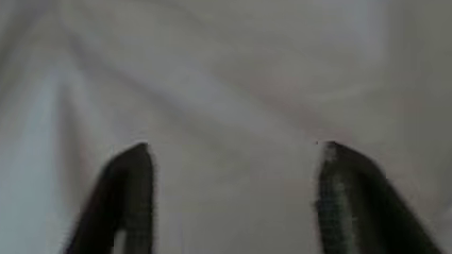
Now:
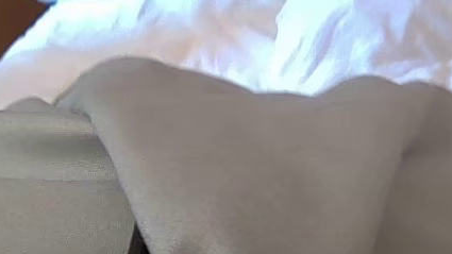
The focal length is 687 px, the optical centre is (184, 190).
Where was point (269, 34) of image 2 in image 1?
out of view
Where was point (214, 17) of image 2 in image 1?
out of view
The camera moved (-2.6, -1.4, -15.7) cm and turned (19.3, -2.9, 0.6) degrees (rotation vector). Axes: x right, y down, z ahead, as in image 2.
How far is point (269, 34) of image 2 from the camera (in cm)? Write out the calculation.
In image 1: out of view, so can't triangulate
Depth ≈ 87.3 cm
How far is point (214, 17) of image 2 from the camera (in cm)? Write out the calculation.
In image 1: out of view, so can't triangulate
Depth ≈ 95.8 cm
